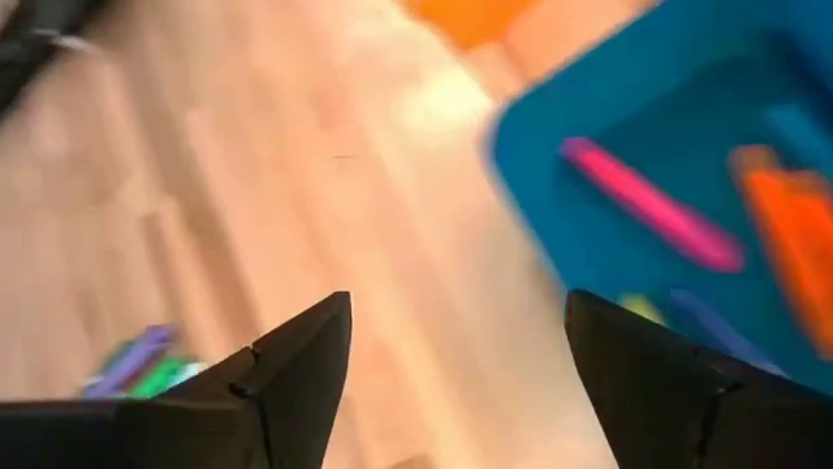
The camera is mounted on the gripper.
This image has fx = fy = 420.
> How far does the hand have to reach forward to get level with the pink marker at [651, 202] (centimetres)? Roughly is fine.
8
